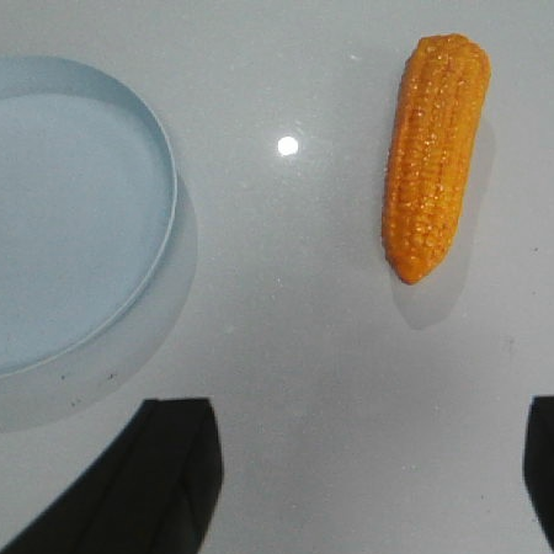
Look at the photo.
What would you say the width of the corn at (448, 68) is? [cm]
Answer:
4.0cm
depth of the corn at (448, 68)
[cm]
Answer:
31.3cm
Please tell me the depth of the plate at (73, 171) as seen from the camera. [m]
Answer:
0.344m
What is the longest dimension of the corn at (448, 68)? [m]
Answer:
0.133m
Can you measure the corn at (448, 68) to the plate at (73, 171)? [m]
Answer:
0.214m
